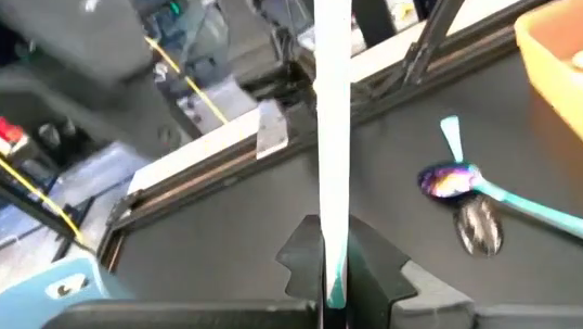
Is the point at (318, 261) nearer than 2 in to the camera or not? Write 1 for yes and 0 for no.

0

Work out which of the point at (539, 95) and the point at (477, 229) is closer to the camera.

The point at (477, 229), I think.

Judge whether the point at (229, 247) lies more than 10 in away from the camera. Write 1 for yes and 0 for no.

1

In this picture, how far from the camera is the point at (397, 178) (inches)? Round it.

Approximately 14 in.

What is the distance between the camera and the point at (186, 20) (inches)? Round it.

Around 132 in.

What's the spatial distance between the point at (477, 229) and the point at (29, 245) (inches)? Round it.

~148 in

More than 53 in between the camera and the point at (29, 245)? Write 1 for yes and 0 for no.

1

